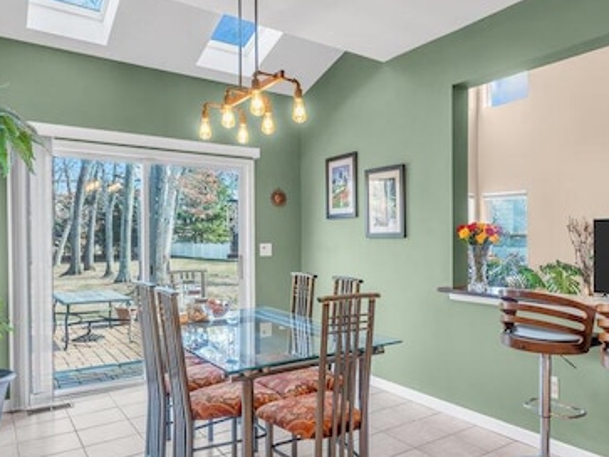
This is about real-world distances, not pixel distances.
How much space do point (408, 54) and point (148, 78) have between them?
2.30 m

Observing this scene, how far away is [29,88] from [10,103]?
18 centimetres

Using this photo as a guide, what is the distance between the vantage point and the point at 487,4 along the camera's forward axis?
313 centimetres

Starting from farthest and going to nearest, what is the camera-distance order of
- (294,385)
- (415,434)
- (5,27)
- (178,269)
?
(178,269) → (5,27) → (415,434) → (294,385)

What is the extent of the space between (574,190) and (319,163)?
2857 mm

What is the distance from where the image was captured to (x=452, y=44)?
3640mm

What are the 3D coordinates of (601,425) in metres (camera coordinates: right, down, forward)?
(1.72, 1.14, 2.67)

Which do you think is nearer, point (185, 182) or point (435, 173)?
point (435, 173)

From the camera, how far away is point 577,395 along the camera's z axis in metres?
2.80

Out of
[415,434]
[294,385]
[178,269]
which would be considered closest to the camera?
[294,385]

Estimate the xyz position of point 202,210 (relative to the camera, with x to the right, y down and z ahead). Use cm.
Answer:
(-94, -16, 499)

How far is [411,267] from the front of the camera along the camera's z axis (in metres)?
4.02

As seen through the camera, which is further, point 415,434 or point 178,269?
point 178,269

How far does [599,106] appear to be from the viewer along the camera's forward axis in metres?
5.06

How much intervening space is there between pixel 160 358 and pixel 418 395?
2.13 m

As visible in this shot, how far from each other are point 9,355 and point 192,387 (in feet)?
6.74

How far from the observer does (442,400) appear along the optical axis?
3723 mm

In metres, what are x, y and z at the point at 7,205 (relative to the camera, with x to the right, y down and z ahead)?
(-2.22, -0.17, 4.17)

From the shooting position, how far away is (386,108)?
4.28 metres

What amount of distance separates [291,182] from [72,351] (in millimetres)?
2539

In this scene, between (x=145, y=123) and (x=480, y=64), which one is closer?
(x=480, y=64)

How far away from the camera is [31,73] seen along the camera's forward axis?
4240 millimetres

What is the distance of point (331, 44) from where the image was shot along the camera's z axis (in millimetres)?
3941
